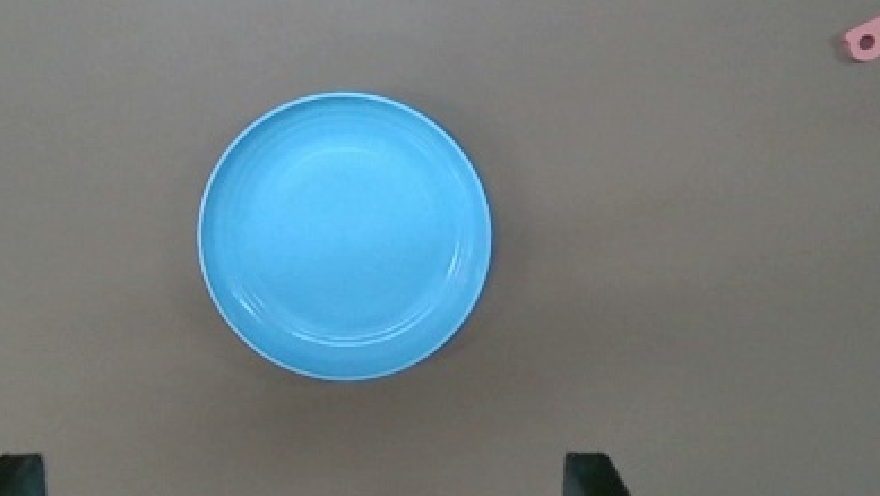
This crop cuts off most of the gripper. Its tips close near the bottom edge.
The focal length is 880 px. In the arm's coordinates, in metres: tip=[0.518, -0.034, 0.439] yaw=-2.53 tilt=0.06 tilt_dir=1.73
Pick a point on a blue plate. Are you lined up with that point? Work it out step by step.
Blue plate: at (342, 211)
Where the gripper would land: (364, 141)
Gap right in the picture: about -0.016 m
Gap up in the picture: about -0.049 m
Picture right, in the arm's axes = (cos(yaw), sin(yaw)) = (cos(-2.53), sin(-2.53)) = (-0.819, -0.574)
Picture up, in the arm's axes = (-sin(yaw), cos(yaw)) = (0.574, -0.819)
Move = gap right * picture right + gap up * picture up = -0.016 * (-0.819, -0.574) + (-0.049) * (0.574, -0.819) = (-0.015, 0.049) m
New position = tip + move = (0.518, -0.034) + (-0.015, 0.049) = (0.503, 0.015) m
Distance to move = sqrt((-0.015)^2 + 0.049^2) = 0.051 m
Lined up (within 0.02 m)? 0.051 >= 0.02, so no
